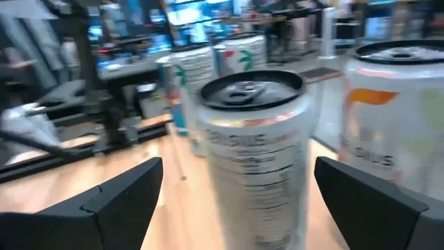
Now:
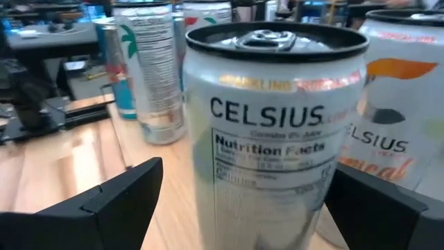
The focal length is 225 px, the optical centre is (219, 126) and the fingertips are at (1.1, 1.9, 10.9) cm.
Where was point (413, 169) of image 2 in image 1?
[406, 179]
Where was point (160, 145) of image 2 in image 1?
[203, 157]
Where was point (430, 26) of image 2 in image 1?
[388, 64]
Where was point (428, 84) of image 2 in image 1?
[396, 108]
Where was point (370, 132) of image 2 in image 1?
[361, 148]
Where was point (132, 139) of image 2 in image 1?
[185, 152]
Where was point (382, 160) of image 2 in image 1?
[376, 172]
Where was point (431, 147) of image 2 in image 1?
[415, 161]
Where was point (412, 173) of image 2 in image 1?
[406, 184]
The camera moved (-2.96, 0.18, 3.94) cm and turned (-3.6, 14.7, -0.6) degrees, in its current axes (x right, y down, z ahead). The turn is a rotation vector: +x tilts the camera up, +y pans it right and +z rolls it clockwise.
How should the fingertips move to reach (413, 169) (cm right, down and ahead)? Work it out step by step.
Same point in image 1: (406, 179)
Lens distortion: small
Corrected for the turn = (406, 179) rotated by (3.6, -14.7, 0.6) degrees = (322, 159)
Shift in x = 322 - 413 = -91 px
Pixels from centre = 322 - 219 = 103 px
Depth = (focal length * move right - pixels from centre * move ahead) / shift = (225 * (-2.96) - 103 * 3.94) / (-91) = (-666 - 405.82) / (-91) = -1071.82 / (-91) = 11.8 cm
Right of the camera = (x - centre x) * depth / focal length = (413 - 219) * 11.8 / 225 = 10.2 cm
Down from the camera = (y - centre y) * depth / focal length = (169 - 126) * 11.8 / 225 = 2.3 cm
Offset = (right, down, depth) - fingertips = (10.2, 2.3, 11.8) - (1.1, 1.9, 10.9) = (9.1, 0.4, 0.9) cm
Between the fingers? no
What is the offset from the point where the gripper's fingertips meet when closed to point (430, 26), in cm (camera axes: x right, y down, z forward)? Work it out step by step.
Same point in image 1: (388, 64)
Lens distortion: small
Corrected for the turn = (388, 64) rotated by (3.6, -14.7, 0.6) degrees = (313, 60)
Shift in x = 313 - 430 = -117 px
Pixels from centre = 313 - 219 = 94 px
Depth = (focal length * move right - pixels from centre * move ahead) / shift = (225 * (-2.96) - 94 * 3.94) / (-117) = (-666 - 370.36) / (-117) = -1036.36 / (-117) = 8.9 cm
Right of the camera = (x - centre x) * depth / focal length = (430 - 219) * 8.9 / 225 = 8.3 cm
Down from the camera = (y - centre y) * depth / focal length = (26 - 126) * 8.9 / 225 = -4.0 cm
Offset = (right, down, depth) - fingertips = (8.3, -4.0, 8.9) - (1.1, 1.9, 10.9) = (7.2, -5.9, -2.0) cm
Between the fingers? no
